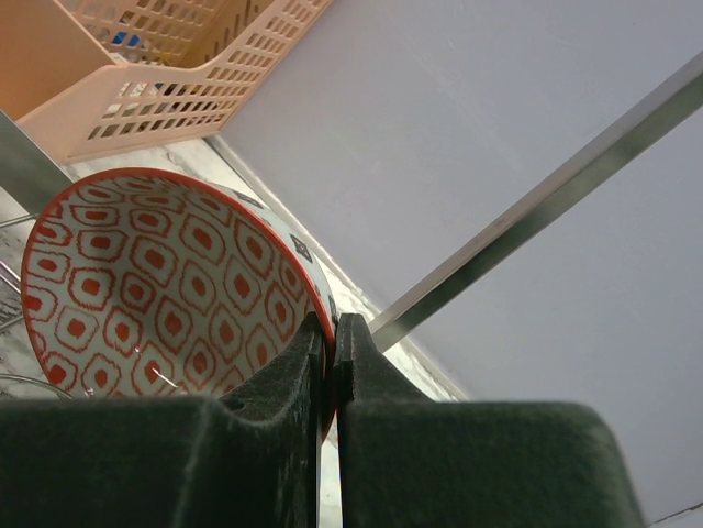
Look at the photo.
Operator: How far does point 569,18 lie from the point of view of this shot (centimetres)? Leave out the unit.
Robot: 43
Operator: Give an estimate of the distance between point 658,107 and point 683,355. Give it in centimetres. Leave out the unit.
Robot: 54
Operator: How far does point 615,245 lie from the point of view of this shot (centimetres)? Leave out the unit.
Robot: 51
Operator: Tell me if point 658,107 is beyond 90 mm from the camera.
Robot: yep
